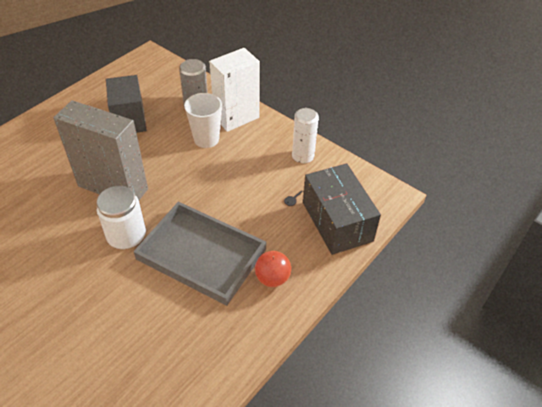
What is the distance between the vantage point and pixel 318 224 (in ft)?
3.996

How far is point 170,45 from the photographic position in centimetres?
326.0

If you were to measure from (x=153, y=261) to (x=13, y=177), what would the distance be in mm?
444

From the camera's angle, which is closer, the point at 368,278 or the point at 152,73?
the point at 152,73

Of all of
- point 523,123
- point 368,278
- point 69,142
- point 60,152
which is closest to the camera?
point 69,142

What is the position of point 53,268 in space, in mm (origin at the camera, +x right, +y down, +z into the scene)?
(-446, 133, 1155)

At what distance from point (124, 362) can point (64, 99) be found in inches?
31.20

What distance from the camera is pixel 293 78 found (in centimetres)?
308.0

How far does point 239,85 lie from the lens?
4.426 ft

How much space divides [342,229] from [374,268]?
3.942 feet

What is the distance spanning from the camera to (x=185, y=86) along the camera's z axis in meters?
1.420

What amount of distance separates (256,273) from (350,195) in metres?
0.256

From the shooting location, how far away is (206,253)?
1181 mm

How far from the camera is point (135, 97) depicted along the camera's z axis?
4.465ft

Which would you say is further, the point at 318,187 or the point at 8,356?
the point at 318,187

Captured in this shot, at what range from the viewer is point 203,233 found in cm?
121.6

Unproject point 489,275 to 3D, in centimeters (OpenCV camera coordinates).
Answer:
(88.3, 28.9, 226.9)
